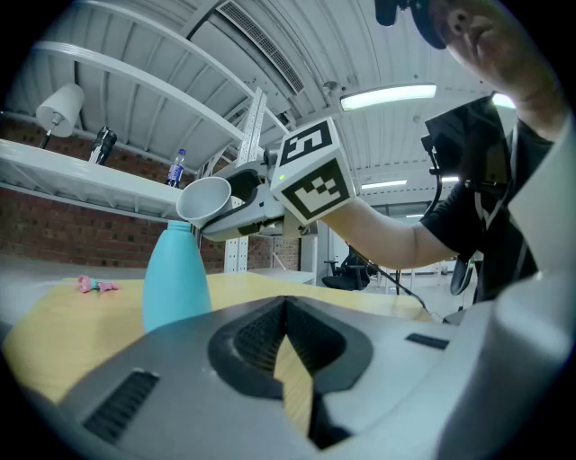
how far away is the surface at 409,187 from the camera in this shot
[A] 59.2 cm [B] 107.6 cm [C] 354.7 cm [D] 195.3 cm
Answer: C
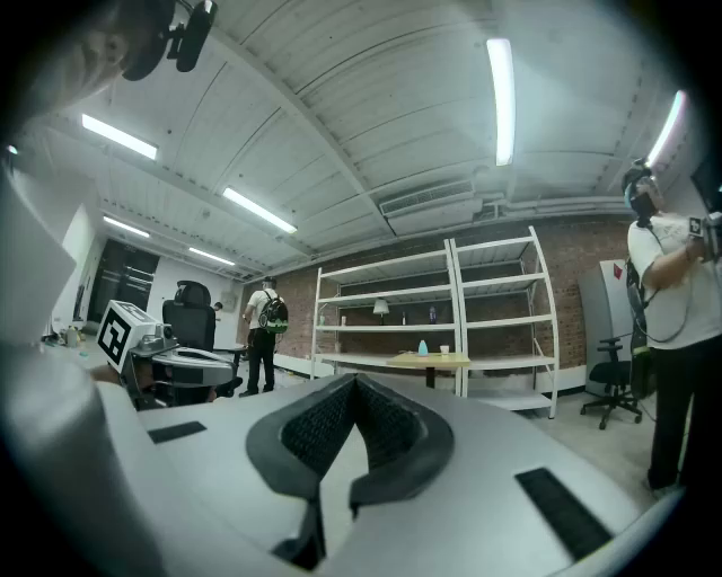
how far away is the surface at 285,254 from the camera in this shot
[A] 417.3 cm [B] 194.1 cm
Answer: A
